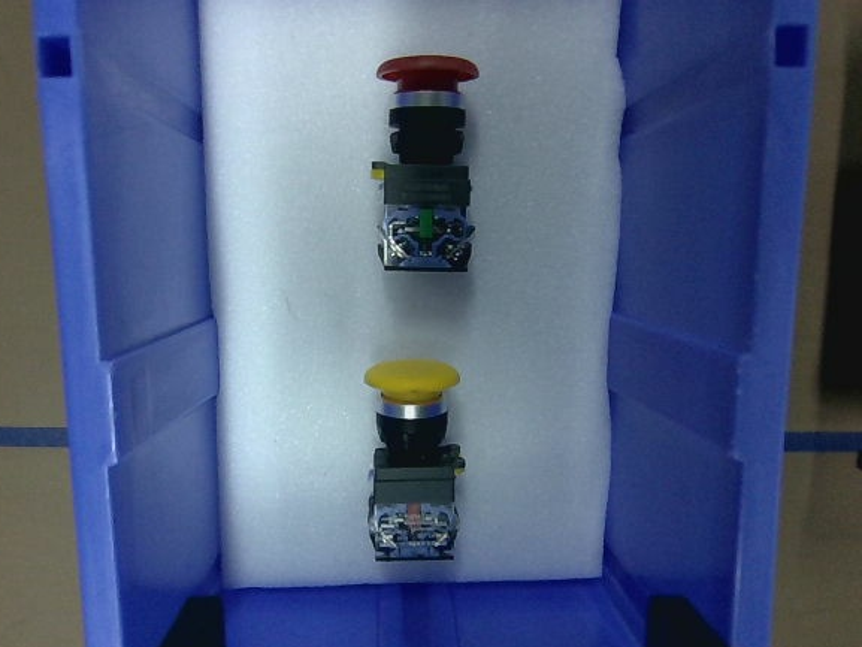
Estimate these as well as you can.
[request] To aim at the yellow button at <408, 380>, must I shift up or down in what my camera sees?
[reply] up
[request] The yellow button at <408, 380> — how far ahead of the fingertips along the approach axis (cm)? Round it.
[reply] roughly 14 centimeters
